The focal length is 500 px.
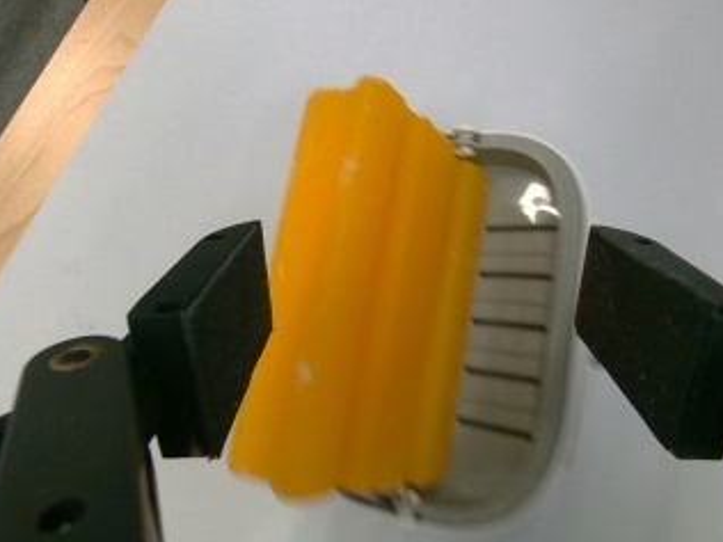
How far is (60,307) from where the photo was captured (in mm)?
233

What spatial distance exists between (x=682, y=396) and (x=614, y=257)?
2.8cm

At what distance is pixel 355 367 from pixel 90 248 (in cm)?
16.1

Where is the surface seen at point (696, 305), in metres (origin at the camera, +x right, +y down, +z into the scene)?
(0.051, 0.005, 0.072)

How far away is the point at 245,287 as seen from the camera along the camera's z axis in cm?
9.5

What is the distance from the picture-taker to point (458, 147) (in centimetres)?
17.5

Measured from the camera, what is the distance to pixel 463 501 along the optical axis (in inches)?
5.90

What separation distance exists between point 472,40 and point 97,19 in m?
0.211

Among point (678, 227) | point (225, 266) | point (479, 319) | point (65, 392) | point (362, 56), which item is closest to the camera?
point (65, 392)

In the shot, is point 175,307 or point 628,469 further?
point 628,469

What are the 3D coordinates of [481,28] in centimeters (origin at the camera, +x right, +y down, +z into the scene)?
(5.8, -11.7, 23.5)

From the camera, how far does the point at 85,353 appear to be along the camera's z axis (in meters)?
0.074

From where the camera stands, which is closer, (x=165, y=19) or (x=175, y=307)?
(x=175, y=307)

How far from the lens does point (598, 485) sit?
18.6cm

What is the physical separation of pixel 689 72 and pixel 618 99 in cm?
3.5

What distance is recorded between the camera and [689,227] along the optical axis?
0.656 ft

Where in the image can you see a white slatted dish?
[520, 339]

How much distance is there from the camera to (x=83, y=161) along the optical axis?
0.248 m
